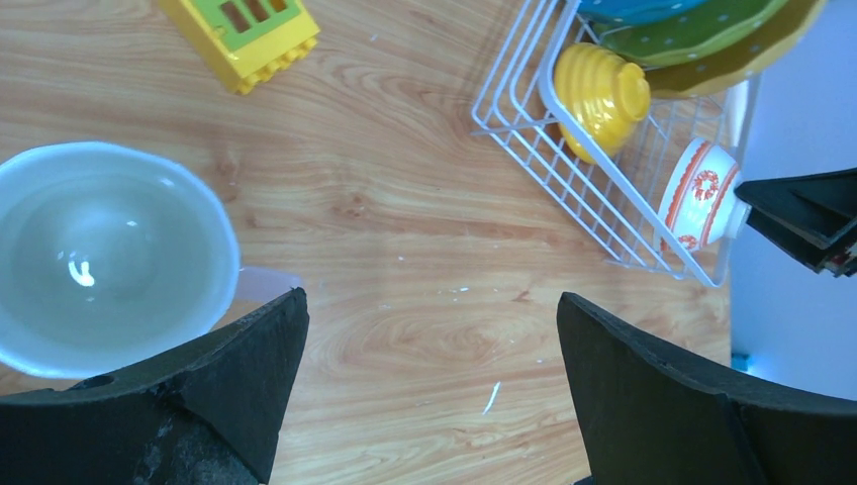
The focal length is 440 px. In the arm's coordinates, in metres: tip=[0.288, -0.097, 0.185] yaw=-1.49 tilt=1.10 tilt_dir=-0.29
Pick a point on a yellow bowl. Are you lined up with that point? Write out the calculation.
Yellow bowl: at (599, 83)
Where the gripper would land if lowered straight down: (280, 290)
Error right in the image ≈ 0.268 m
Error up in the image ≈ 0.197 m
Image right, in the arm's axes = (cos(yaw), sin(yaw)) = (cos(-1.49), sin(-1.49)) = (0.081, -0.997)
Image up, in the arm's axes = (-sin(yaw), cos(yaw)) = (0.997, 0.081)
Move = error right · image right + error up · image up = 0.268 · (0.081, -0.997) + 0.197 · (0.997, 0.081) = (0.218, -0.251) m
Goal = tip + move = (0.288, -0.097) + (0.218, -0.251) = (0.506, -0.348) m
Length of the move = √(0.218² + (-0.251)²) = 0.332 m
Lined up (within 0.02 m)? 0.332 ≥ 0.02, so no
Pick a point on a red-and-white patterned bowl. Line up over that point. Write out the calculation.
Red-and-white patterned bowl: at (703, 212)
Where the gripper would land if lowered straight down: (280, 290)
Error right in the image ≈ 0.319 m
Error up in the image ≈ 0.071 m
Image right, in the arm's axes = (cos(yaw), sin(yaw)) = (cos(-1.49), sin(-1.49)) = (0.081, -0.997)
Image up, in the arm's axes = (-sin(yaw), cos(yaw)) = (0.997, 0.081)
Move = error right · image right + error up · image up = 0.319 · (0.081, -0.997) + 0.071 · (0.997, 0.081) = (0.097, -0.312) m
Goal = tip + move = (0.288, -0.097) + (0.097, -0.312) = (0.385, -0.409) m
Length of the move = √(0.097² + (-0.312)²) = 0.327 m
Already lined up (within 0.02 m)? 0.327 ≥ 0.02, so no
